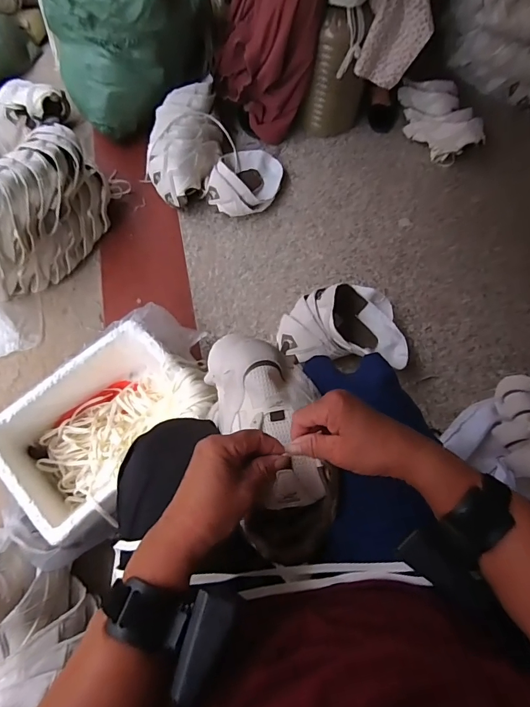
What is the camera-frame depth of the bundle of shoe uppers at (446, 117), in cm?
127.7
